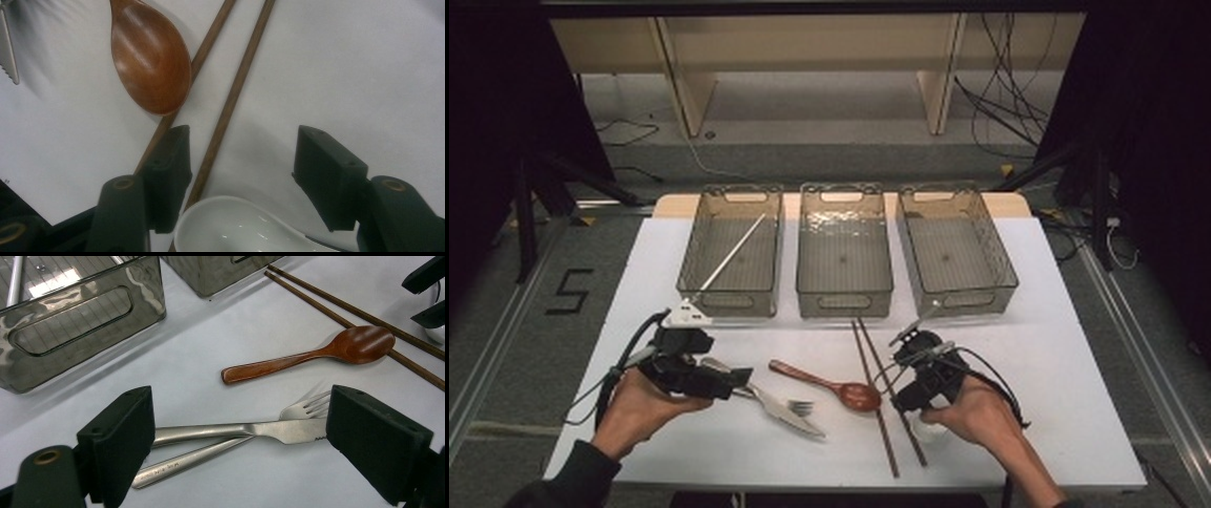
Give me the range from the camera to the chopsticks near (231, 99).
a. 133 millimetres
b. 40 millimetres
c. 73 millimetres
a

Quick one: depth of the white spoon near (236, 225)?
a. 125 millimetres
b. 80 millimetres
a

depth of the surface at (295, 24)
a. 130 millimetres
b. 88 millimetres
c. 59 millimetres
a

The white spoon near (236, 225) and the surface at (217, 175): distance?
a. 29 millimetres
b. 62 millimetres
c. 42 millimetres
a

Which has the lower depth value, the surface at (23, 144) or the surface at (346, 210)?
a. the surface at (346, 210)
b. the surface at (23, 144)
a

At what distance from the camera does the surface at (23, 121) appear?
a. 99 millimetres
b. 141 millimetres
b

